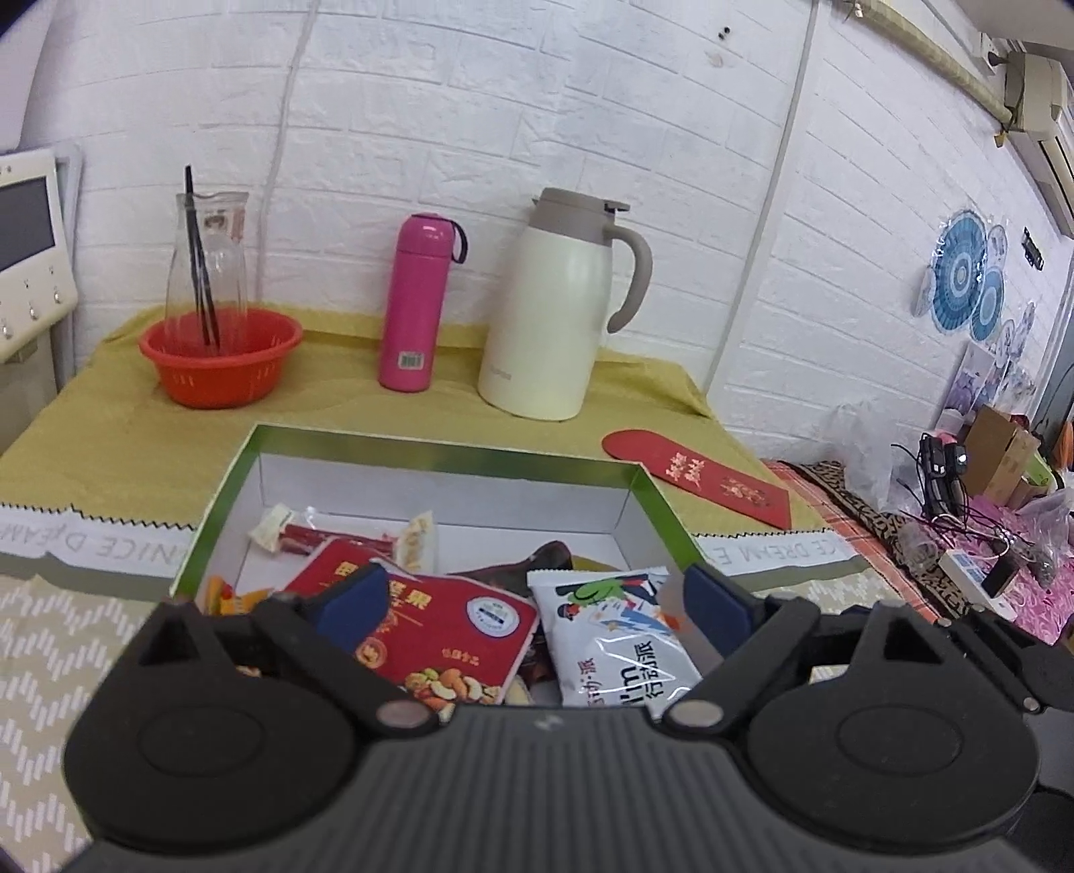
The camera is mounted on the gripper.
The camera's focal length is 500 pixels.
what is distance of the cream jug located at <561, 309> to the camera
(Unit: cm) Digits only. 52.3
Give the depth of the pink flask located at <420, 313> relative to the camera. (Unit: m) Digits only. 0.519
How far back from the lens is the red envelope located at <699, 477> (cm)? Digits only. 53.6
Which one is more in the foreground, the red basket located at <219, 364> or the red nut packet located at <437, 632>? red nut packet
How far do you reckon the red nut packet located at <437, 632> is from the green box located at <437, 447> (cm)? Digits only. 13.5
